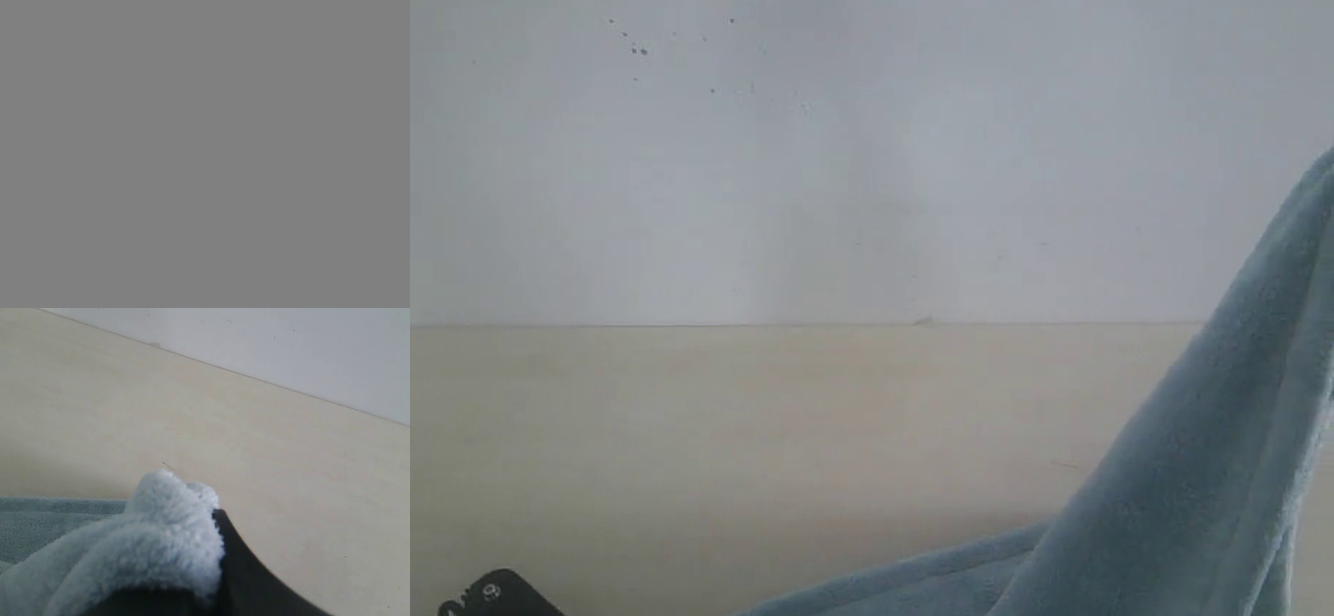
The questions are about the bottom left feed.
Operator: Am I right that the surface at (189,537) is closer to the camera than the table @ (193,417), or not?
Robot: Yes.
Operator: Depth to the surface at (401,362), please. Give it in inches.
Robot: 19.1 in.
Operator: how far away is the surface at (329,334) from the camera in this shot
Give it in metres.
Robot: 0.483 m.
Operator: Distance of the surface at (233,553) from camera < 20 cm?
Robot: Yes.
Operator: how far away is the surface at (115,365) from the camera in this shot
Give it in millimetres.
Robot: It's 581 mm away.
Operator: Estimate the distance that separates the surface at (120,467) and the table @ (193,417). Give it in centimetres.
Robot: Close to 15.0 cm.
